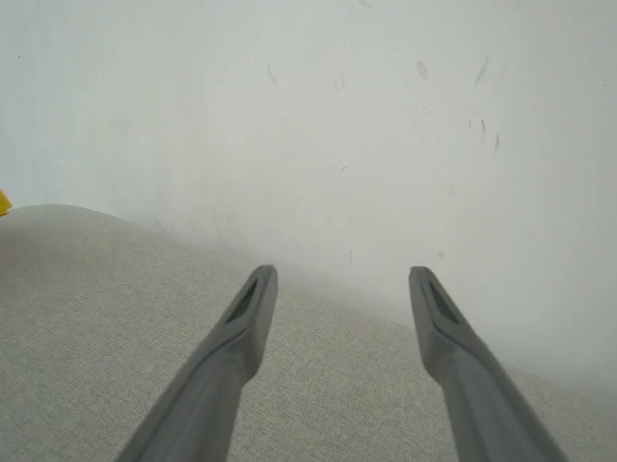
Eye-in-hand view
camera depth of the spot at pixel (291, 101) = 18.2 in
camera depth of the spot at pixel (195, 254) = 19.1 in
camera depth of the spot at pixel (223, 6) = 18.3 in
camera depth of the white wall at (459, 120) = 14.2 in
camera depth of the spot at pixel (252, 206) = 22.6 in
camera depth of the spot at pixel (588, 336) = 14.4 in
